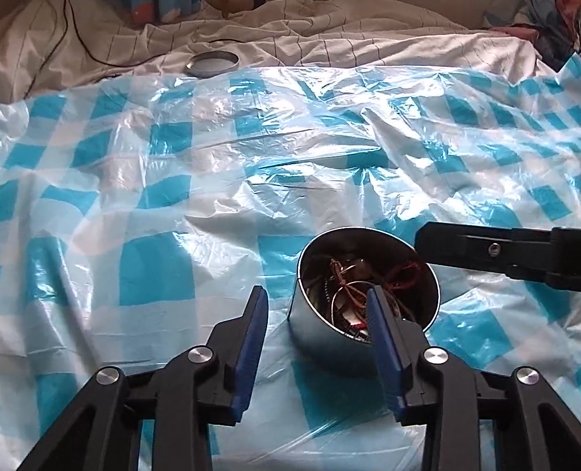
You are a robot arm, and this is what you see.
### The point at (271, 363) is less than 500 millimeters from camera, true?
Yes.

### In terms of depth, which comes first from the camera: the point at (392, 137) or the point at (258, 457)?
The point at (258, 457).

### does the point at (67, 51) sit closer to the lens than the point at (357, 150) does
No.

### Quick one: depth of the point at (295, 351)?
204 millimeters.

